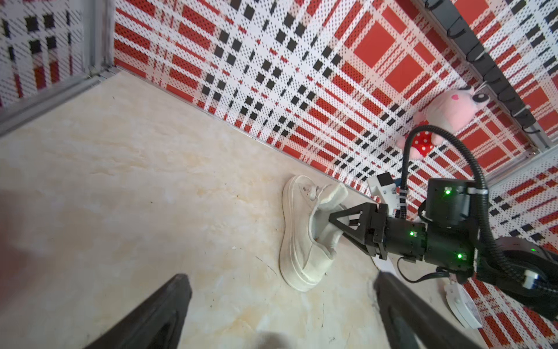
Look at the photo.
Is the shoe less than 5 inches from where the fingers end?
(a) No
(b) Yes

(a)

